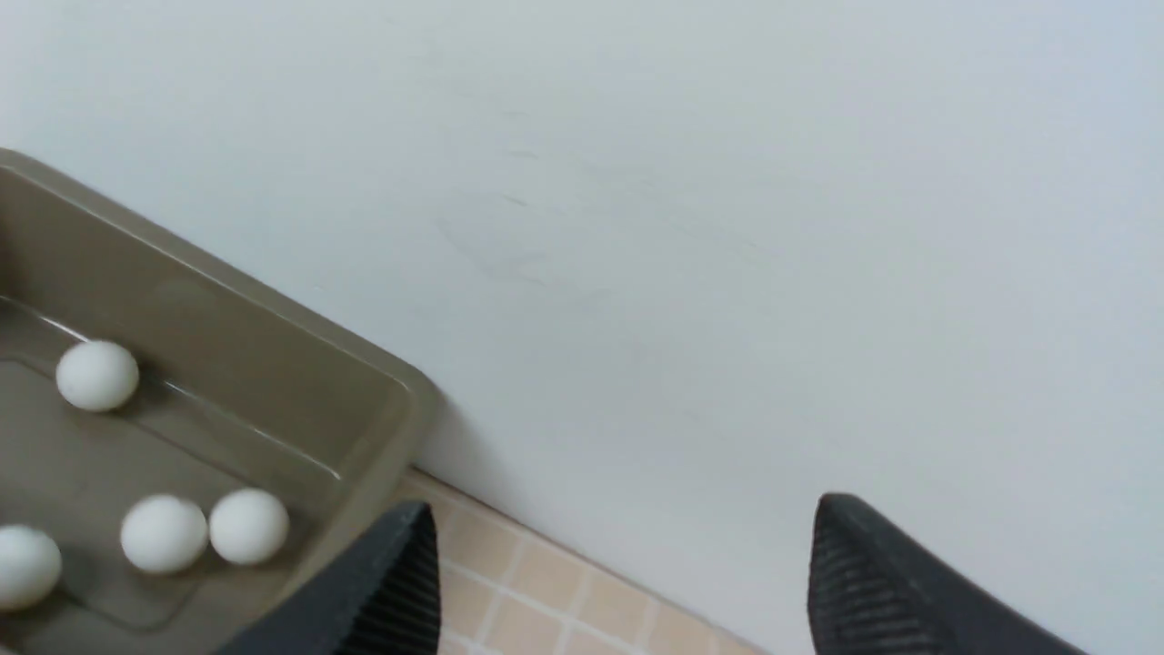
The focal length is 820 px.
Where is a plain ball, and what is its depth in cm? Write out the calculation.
Pixel: (98, 367)
Edges: (97, 341), (97, 411)
Span in pixels = 411 - 341 = 70 px
True span ~ 3.9 cm
Distance = focal length * true span / span in pixels = 820 * 3.9 / 70 = 45.7 cm
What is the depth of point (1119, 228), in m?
0.289
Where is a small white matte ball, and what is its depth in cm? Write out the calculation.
Pixel: (30, 553)
Edges: (31, 528), (31, 605)
Span in pixels = 605 - 528 = 77 px
True span ~ 3.6 cm
Distance = focal length * true span / span in pixels = 820 * 3.6 / 77 = 38.3 cm
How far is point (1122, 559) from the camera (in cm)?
39.9
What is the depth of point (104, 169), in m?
0.448
